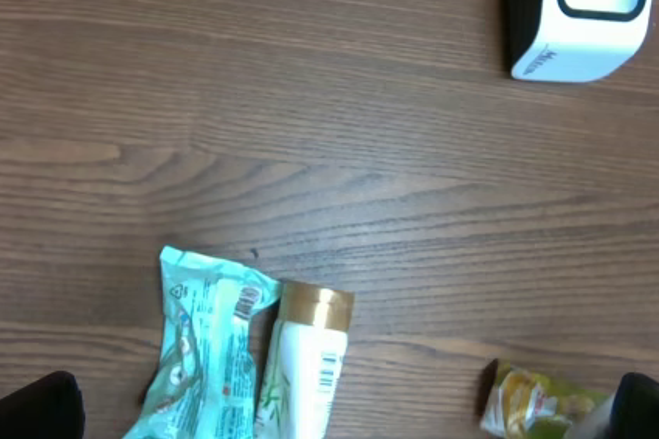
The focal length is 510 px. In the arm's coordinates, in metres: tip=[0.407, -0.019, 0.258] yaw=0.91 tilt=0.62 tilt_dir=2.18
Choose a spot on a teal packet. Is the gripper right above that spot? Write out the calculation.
Teal packet: pixel (193, 424)
Going straight down, the gripper lands at: (258, 322)
Offset right in the image ~ -0.026 m
Offset up in the image ~ -0.001 m
Image right, in the arm's axes = (cos(yaw), sin(yaw)) = (cos(0.91), sin(0.91)) = (0.614, 0.790)
Image up, in the arm's axes = (-sin(yaw), cos(yaw)) = (-0.790, 0.614)
Move = offset right * image right + offset up * image up = -0.026 * (0.614, 0.790) + (-0.001) * (-0.790, 0.614) = (-0.015, -0.021) m
New position = tip + move = (0.407, -0.019) + (-0.015, -0.021) = (0.392, -0.040) m
Length of the move = sqrt((-0.015)**2 + (-0.021)**2) = 0.026 m
Lined up (within 0.02 m)? 0.026 >= 0.02, so no
